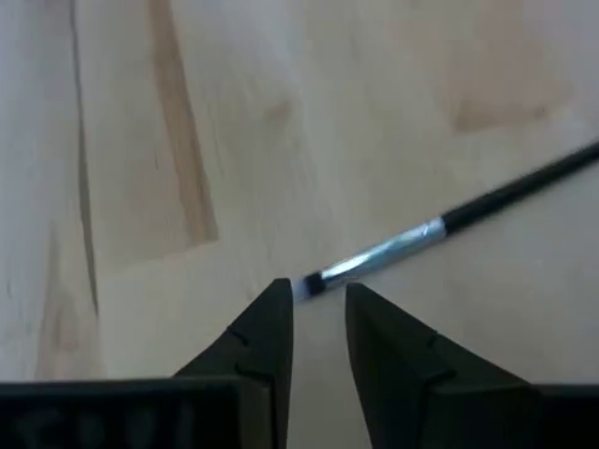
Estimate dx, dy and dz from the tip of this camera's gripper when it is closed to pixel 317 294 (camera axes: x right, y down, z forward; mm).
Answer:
(-1, 2, 14)

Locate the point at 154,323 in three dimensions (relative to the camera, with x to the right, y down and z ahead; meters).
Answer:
(-0.046, 0.031, 0.125)

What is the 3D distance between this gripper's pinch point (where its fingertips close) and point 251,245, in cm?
3.5

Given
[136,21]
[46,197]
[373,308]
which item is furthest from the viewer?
[136,21]

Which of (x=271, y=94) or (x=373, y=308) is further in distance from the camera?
(x=271, y=94)

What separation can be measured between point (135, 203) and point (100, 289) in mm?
32

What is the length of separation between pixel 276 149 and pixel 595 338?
11.3 cm

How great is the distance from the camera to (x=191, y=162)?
0.147 metres

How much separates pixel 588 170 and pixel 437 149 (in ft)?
0.156

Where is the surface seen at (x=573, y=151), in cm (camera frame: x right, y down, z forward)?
(9.1, -2.4, 13.6)

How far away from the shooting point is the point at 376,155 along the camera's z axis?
142 millimetres

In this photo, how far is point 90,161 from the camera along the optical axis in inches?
5.95

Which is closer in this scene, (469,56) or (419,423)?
(419,423)

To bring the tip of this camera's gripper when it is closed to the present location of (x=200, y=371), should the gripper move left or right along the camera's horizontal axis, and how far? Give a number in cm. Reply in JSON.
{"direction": "left", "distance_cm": 2.2}

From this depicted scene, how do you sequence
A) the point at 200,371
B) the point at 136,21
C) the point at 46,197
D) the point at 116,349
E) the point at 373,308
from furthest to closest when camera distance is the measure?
the point at 136,21 → the point at 46,197 → the point at 116,349 → the point at 373,308 → the point at 200,371

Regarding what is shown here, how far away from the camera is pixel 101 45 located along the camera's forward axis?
175 mm

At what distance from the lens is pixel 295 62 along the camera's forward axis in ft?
0.528

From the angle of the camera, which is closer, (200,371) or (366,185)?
(200,371)

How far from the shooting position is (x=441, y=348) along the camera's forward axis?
7.0 centimetres

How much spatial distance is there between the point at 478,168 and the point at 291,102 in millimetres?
71

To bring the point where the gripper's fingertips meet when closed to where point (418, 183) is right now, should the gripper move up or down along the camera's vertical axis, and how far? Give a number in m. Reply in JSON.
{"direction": "up", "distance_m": 0.034}

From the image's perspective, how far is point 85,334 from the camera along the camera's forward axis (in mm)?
125

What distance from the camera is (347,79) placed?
0.510 feet

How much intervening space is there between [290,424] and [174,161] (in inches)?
3.82

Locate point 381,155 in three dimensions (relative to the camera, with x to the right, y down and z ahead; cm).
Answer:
(2.8, -2.4, 14.1)

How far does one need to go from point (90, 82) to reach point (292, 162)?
0.316ft

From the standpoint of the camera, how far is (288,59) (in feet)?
0.531
